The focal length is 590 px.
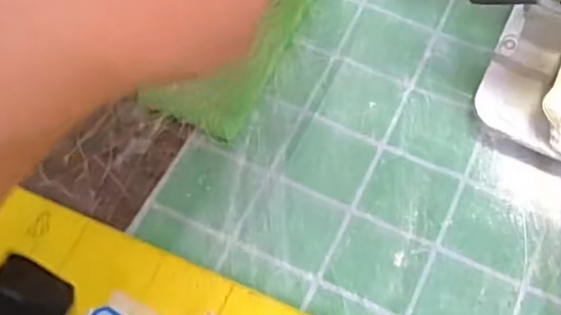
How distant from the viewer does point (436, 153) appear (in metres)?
0.306

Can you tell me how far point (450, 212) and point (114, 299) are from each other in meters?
0.164

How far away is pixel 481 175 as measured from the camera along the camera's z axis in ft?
0.982

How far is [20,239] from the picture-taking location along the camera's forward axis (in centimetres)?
32.2

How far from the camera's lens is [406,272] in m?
0.292

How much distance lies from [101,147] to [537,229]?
0.770 feet

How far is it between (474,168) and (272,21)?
0.457 feet

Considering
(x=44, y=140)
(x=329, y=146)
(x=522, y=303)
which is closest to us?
(x=44, y=140)

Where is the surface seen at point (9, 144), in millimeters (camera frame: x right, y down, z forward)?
(-84, -5, 214)

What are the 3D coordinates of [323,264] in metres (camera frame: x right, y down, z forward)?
(0.023, 0.053, 0.302)

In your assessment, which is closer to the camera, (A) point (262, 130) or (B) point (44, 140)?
(B) point (44, 140)

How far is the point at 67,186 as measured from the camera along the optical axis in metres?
0.341

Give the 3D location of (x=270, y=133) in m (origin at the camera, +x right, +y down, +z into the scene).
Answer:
(-0.004, -0.013, 0.325)

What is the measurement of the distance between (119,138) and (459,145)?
0.182m

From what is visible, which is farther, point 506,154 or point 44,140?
point 506,154

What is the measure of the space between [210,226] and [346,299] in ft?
0.259

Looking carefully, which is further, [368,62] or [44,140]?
[368,62]

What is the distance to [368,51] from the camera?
33.3 cm

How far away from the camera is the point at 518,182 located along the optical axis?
29.5 centimetres

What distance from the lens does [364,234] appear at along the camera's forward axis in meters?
0.302

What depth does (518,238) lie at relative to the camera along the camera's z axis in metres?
0.287

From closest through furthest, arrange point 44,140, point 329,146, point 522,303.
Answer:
point 44,140 → point 522,303 → point 329,146

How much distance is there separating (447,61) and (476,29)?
0.027 m
